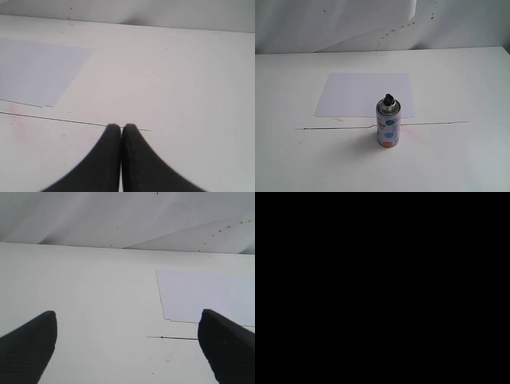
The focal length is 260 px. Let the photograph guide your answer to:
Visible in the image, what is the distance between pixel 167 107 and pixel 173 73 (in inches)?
4.26

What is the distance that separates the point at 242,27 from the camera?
67.4cm

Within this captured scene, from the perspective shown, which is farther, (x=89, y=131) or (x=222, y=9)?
(x=222, y=9)

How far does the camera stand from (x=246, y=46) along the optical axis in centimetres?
61.7

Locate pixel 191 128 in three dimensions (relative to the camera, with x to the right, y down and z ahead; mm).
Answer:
(95, 48, 392)

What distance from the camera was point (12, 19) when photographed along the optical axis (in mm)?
722

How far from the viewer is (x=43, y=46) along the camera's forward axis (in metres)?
0.595

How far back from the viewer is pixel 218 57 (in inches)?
22.48

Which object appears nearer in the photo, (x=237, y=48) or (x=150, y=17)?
(x=237, y=48)

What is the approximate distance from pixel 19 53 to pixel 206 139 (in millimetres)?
432

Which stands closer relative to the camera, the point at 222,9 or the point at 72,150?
the point at 72,150

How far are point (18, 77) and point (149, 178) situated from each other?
1.544 feet

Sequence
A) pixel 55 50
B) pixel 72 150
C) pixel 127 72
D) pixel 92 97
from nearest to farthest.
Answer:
1. pixel 72 150
2. pixel 92 97
3. pixel 127 72
4. pixel 55 50

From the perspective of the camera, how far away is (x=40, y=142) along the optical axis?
0.359 metres

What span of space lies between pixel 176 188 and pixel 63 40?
23.72 inches

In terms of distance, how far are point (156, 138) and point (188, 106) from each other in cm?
9.4

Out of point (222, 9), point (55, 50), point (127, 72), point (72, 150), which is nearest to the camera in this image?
point (72, 150)

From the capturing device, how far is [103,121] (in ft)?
1.302

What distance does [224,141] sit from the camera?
1.223 feet

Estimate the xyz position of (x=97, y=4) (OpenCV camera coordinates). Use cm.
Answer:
(-8.4, -25.0, 68.9)

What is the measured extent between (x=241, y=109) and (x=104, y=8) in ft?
1.472

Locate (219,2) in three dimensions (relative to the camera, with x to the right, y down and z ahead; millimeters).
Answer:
(231, -233, 646)

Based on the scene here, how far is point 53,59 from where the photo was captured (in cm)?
54.5
